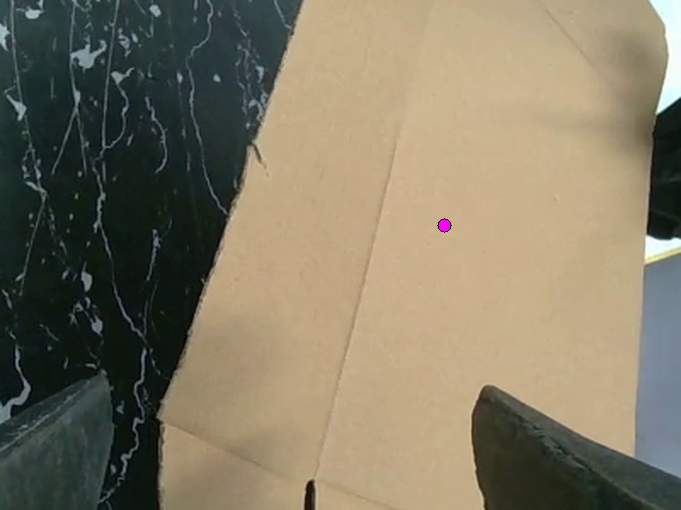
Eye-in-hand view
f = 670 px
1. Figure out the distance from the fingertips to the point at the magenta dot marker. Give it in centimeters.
12.9
